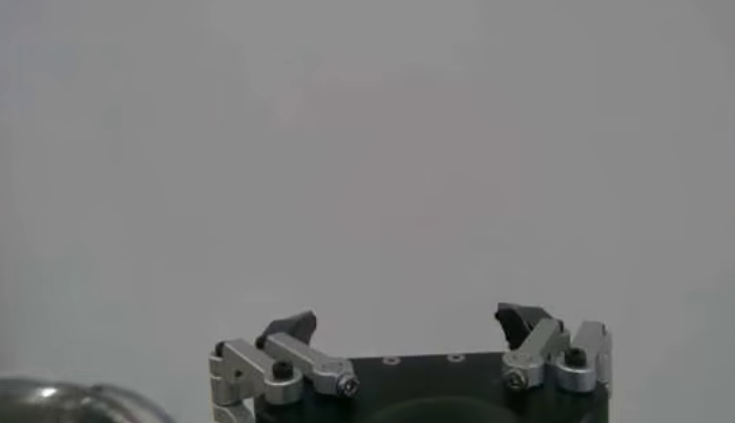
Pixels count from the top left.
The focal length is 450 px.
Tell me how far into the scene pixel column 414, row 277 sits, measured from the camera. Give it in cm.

Approximately 46.5 centimeters.

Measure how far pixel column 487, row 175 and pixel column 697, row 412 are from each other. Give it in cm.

Somewhere around 26.8 centimeters.

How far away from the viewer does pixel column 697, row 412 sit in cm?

It's 35.5 centimeters away.

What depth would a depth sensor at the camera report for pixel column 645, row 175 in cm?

Close to 36.6 centimeters.

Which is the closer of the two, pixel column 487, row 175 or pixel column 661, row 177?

Closer: pixel column 661, row 177

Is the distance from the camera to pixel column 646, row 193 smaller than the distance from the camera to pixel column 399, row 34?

yes

